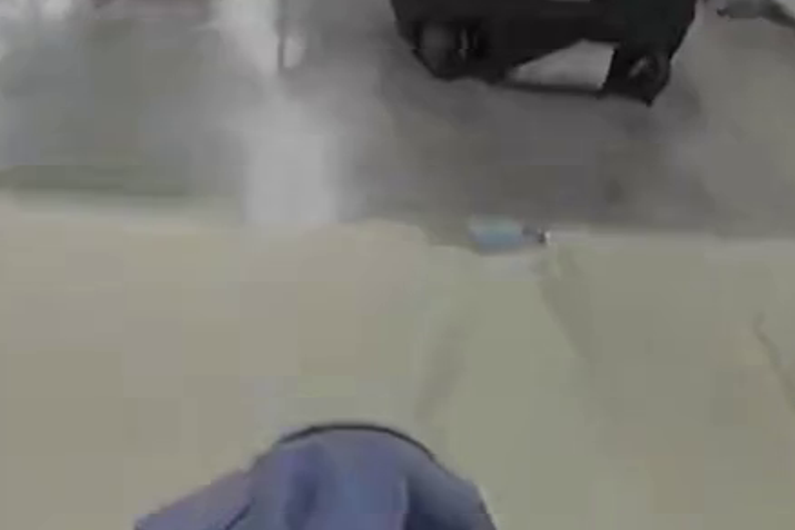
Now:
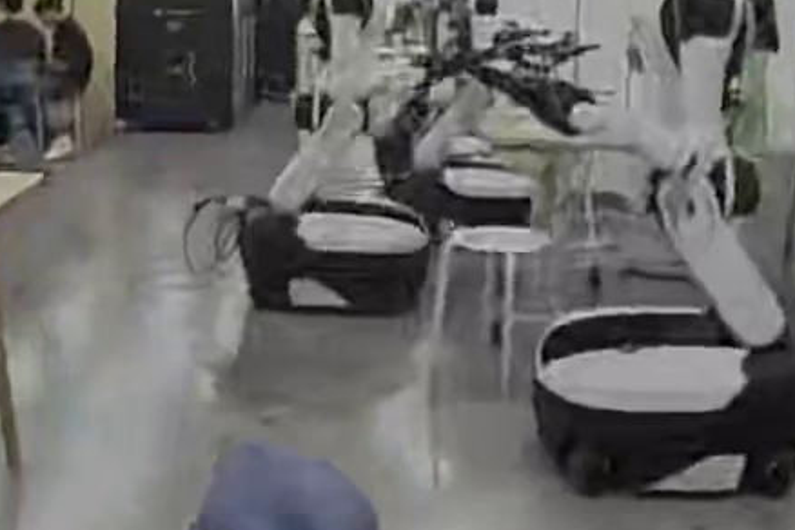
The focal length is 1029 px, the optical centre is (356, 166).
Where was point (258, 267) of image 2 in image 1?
out of view
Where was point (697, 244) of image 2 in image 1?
out of view
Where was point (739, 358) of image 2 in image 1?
out of view
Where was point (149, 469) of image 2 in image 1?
out of view
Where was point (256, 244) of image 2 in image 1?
out of view
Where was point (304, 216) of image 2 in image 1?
out of view
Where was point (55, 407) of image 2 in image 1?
out of view
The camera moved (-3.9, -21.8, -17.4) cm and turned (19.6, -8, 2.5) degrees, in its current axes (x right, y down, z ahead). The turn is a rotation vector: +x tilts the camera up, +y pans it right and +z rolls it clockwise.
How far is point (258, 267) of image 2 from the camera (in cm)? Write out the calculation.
In image 1: out of view, so can't triangulate
Depth by eye: about 377.1 cm
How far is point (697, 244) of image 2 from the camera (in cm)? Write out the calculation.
In image 1: out of view, so can't triangulate
Depth by eye: about 238.6 cm
